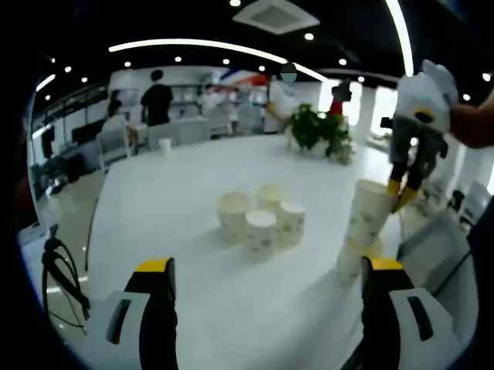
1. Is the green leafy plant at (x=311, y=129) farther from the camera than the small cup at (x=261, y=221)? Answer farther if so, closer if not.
Farther.
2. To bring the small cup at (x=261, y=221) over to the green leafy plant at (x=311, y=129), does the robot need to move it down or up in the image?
Up.
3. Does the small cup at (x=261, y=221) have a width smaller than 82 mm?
Yes.
